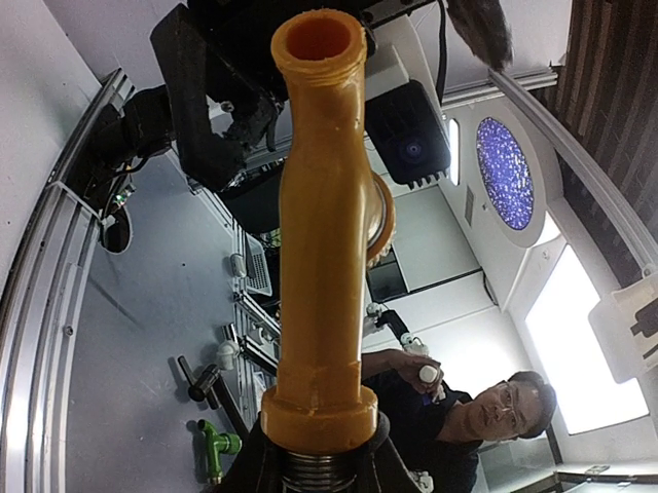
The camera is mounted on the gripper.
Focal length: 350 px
Seen from the camera, the spot at [546, 469] lies at a depth of 3.04 meters.
Looking through the camera, the spot at [556, 238] is about 2.81 meters away.
The spot at [470, 205] has a depth from the camera of 4.74 meters.
Depth-wise, of the spot at [187, 353] and the spot at [329, 405], the nearer is the spot at [329, 405].
The estimated depth of the spot at [322, 220] from the camera is 0.07 meters.
